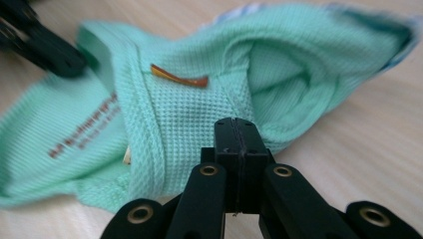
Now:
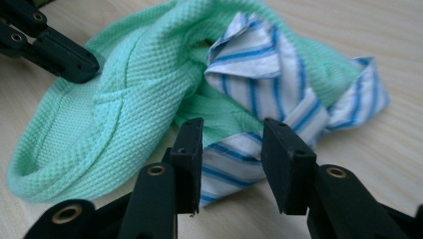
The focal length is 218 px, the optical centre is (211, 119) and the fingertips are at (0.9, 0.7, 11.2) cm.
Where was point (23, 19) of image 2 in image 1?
[15, 16]
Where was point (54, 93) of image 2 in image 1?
[41, 86]
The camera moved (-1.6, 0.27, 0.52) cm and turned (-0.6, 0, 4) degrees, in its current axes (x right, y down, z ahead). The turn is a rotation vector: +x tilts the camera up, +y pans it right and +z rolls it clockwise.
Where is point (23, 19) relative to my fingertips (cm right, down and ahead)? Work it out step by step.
Match in image 1: (15, 16)
Lens distortion: small
Without the rotation = (15, 16) rotated by (0.6, 0, -4) degrees = (7, 27)
Parallax in x = 7 - 23 = -16 px
Pixels from centre = 7 - 211 = -204 px
Depth = (focal length × move right - pixels from centre × move ahead) / parallax = (218 × (-1.6) - (-204) × 0.52) / (-16) = (-348.8 - (-106.08)) / (-16) = -242.72 / (-16) = 15.2 cm
Right of the camera ≈ -13.2 cm
Down from the camera ≈ -7.1 cm
From the fingertips = (right, down, depth) - fingertips = (-13.2, -7.1, 15.2) - (0.9, 0.7, 11.2) = (-14.1, -7.8, 4.0) cm
Between the fingers? no
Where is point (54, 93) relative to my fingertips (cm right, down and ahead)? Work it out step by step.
Match in image 1: (41, 86)
Lens distortion: small
Without the rotation = (41, 86) rotated by (0.6, 0, -4) degrees = (39, 96)
Parallax in x = 39 - 54 = -15 px
Pixels from centre = 39 - 211 = -172 px
Depth = (focal length × move right - pixels from centre × move ahead) / parallax = (218 × (-1.6) - (-172) × 0.52) / (-15) = (-348.8 - (-89.44)) / (-15) = -259.36 / (-15) = 17.3 cm
Right of the camera = (x - centre x) × depth / focal length = (54 - 211) × 17.3 / 218 = -12.5 cm
Down from the camera = (y - centre y) × depth / focal length = (93 - 119) × 17.3 / 218 = -2.1 cm
From the fingertips = (right, down, depth) - fingertips = (-12.5, -2.1, 17.3) - (0.9, 0.7, 11.2) = (-13.4, -2.8, 6.1) cm
Between the fingers? no
